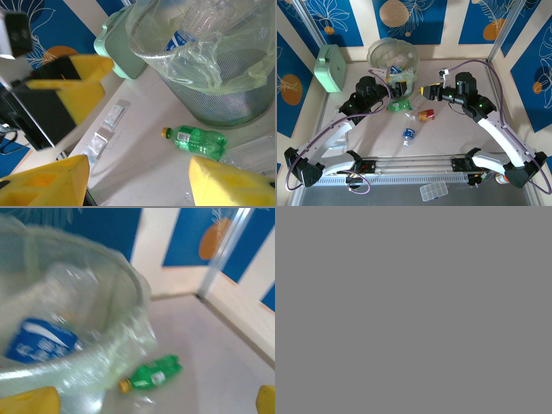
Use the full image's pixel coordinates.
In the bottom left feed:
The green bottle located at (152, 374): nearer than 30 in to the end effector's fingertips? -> Yes
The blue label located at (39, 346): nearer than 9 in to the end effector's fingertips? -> Yes
